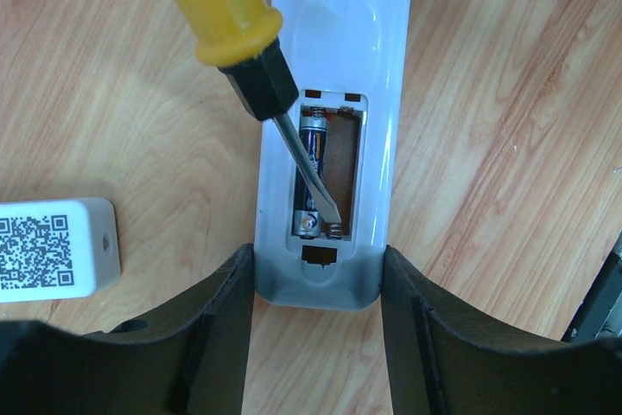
Suppose you stand behind the camera facing the same way. Which shoulder, right or left, is the white remote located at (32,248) closer to? -> left
If the gripper's shell got scuffed by the white remote, which side, right or left in the camera's view, would the scuff most likely be on? -> left
